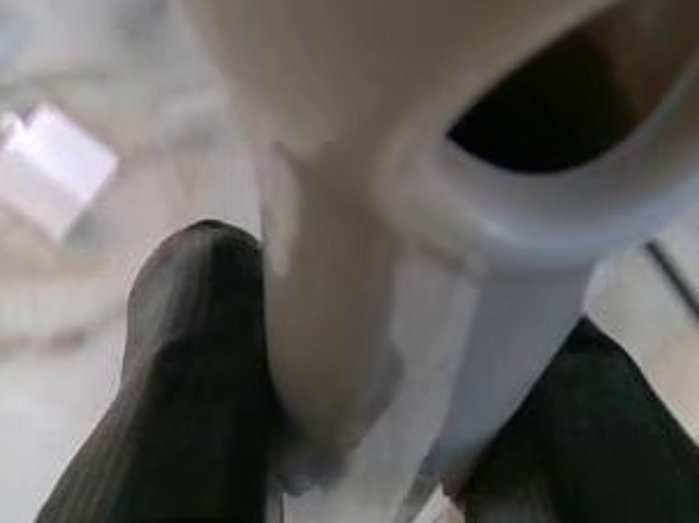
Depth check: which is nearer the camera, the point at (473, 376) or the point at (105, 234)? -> The point at (473, 376).
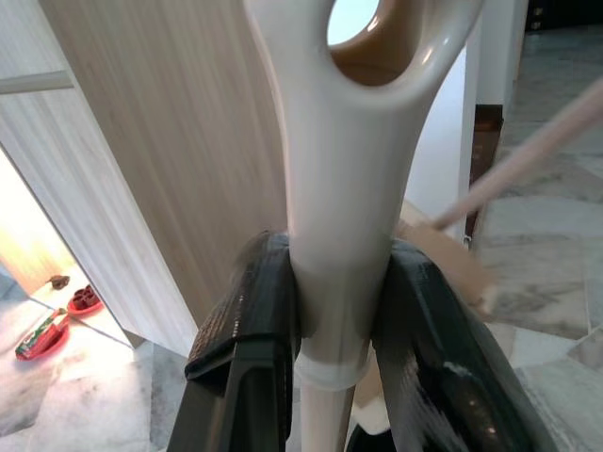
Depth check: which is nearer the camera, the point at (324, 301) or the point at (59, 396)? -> The point at (324, 301).
